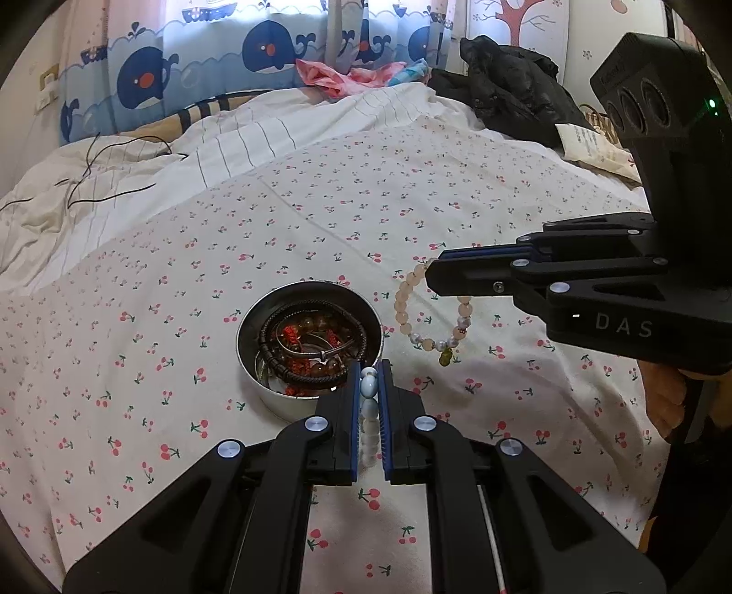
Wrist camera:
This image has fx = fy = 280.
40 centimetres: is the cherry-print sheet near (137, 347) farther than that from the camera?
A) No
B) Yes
A)
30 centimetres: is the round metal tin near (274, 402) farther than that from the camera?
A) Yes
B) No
B)
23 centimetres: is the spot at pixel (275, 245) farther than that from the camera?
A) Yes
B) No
A)
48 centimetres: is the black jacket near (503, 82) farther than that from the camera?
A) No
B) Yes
B)
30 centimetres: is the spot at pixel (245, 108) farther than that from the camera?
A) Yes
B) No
A)
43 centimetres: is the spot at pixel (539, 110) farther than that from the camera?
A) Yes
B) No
A)
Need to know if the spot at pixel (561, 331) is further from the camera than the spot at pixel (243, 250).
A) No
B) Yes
A)
